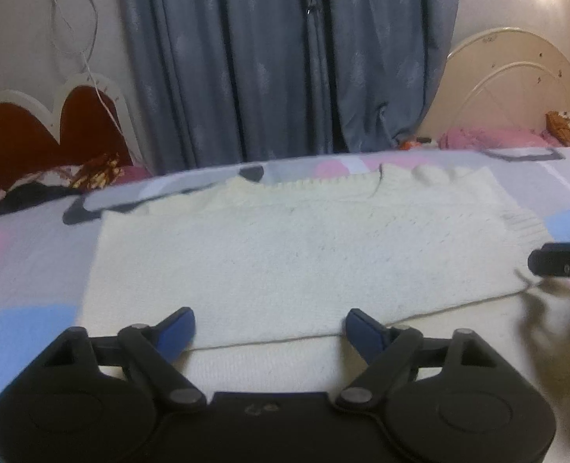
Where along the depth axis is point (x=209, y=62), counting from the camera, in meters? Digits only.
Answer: 0.900
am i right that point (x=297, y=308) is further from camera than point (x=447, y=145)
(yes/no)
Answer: no
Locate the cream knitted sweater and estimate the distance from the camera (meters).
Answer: (x=298, y=252), 0.212 m
